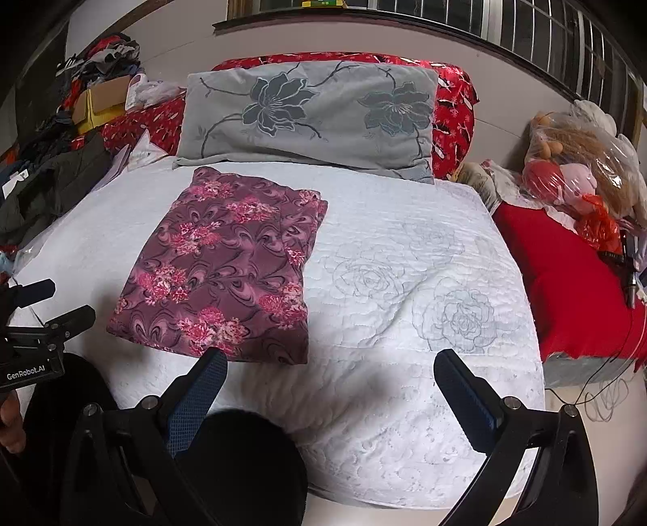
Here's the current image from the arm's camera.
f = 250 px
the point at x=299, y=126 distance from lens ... 47 cm
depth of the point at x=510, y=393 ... 19 cm
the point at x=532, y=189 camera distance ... 53 cm
